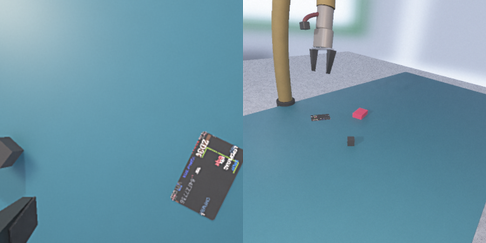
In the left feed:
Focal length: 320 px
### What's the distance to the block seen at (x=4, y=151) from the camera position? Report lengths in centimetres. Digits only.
38.1

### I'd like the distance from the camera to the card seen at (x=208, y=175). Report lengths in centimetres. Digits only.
35.2

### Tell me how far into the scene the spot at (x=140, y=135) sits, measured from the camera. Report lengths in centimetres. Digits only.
37.1

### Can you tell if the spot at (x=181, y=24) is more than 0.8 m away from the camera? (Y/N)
N

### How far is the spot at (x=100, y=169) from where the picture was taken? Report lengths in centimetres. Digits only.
38.2

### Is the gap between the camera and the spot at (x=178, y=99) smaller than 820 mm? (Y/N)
Y

